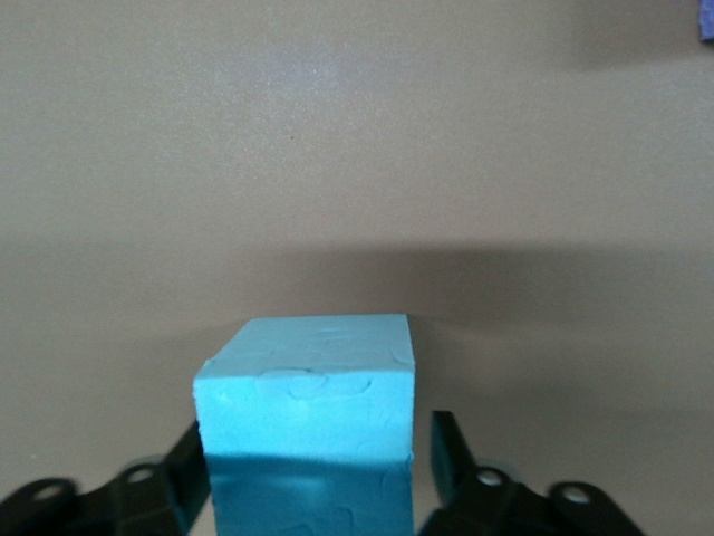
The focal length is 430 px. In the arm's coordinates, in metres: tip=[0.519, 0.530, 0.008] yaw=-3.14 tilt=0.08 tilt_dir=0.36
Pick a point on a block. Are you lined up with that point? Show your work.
Block: pixel (306, 437)
Going straight down, the gripper lands at: (331, 427)
Error right in the picture ≈ -0.002 m
Error up in the picture ≈ 0.018 m (measured parallel to the ground, though from here the point appears below the landing spot)
Picture right, in the arm's axes = (cos(yaw), sin(yaw)) = (cos(-3.14), sin(-3.14)) = (-1.000, -0.002)
Picture up, in the arm's axes = (-sin(yaw), cos(yaw)) = (0.002, -1.000)
Move = error right × picture right + error up × picture up = -0.002 × (-1.000, -0.002) + 0.018 × (0.002, -1.000) = (0.002, -0.018) m
New position = tip + move = (0.519, 0.530) + (0.002, -0.018) = (0.521, 0.512) m
Distance to move = √(0.002² + (-0.018)²) = 0.018 m
Lined up (within 0.02 m)? 0.018 < 0.02, so yes
